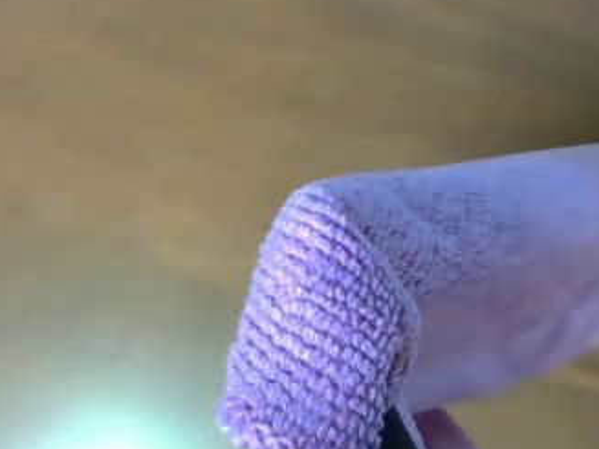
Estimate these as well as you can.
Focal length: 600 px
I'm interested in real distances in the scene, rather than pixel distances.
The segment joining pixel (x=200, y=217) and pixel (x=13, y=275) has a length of 5.2 inches.
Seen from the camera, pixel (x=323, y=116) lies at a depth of 16.1 inches.
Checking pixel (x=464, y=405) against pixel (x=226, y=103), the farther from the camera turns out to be pixel (x=226, y=103).
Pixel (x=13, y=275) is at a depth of 16.1 inches.
